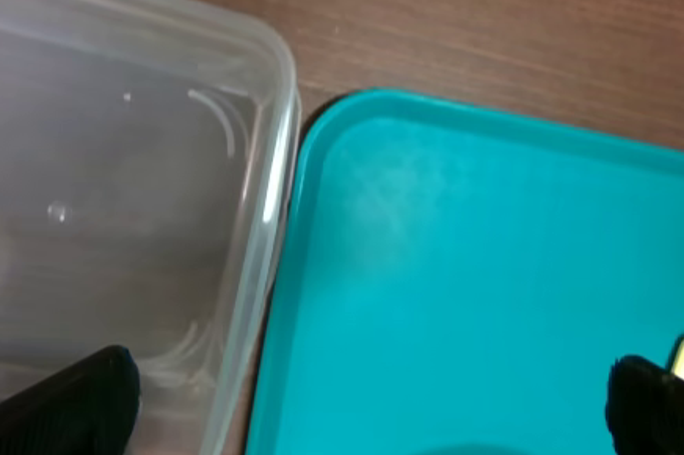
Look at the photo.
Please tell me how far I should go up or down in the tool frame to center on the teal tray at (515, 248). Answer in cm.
9.4 centimetres down.
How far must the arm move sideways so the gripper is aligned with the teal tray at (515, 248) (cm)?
8.6 centimetres right.
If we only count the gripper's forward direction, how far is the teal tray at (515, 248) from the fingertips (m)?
Approximately 0.193 metres.
